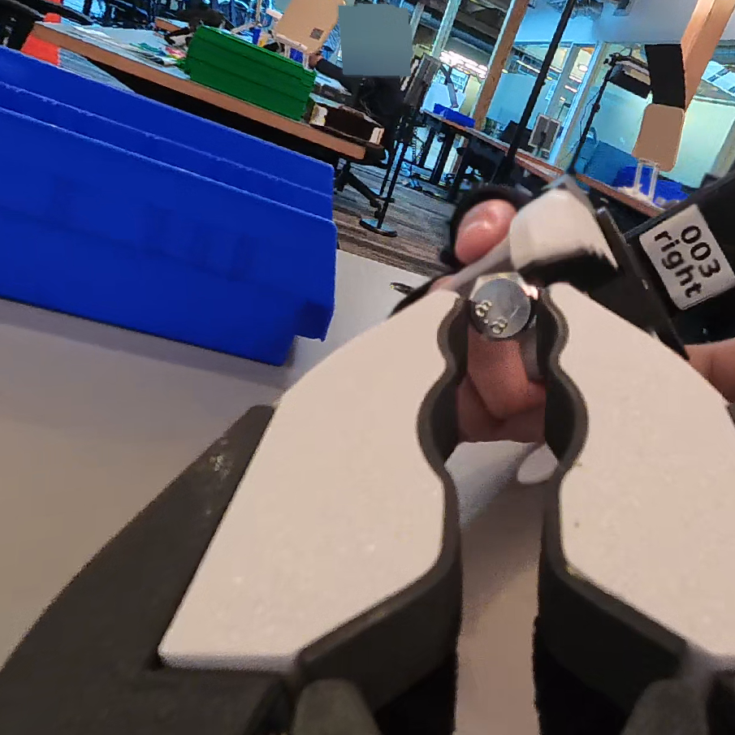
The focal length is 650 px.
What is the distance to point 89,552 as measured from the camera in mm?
261

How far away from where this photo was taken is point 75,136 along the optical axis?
362mm

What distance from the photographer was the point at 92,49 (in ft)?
5.34

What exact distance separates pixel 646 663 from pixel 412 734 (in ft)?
0.60

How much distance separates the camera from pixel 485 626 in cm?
27.2

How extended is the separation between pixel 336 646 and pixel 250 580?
0.01 meters

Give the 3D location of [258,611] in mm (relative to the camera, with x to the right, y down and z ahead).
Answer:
(-10, 25, 71)

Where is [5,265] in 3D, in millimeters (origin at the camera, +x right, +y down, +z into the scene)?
(-185, -56, 401)

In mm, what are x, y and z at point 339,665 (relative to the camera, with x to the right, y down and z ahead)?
(-2, 29, 67)

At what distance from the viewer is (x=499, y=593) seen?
293 mm

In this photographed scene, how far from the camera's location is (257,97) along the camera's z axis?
1.71m

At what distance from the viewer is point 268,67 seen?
1668mm

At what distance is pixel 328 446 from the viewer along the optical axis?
9.0cm

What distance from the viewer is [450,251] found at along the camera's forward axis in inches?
156.45
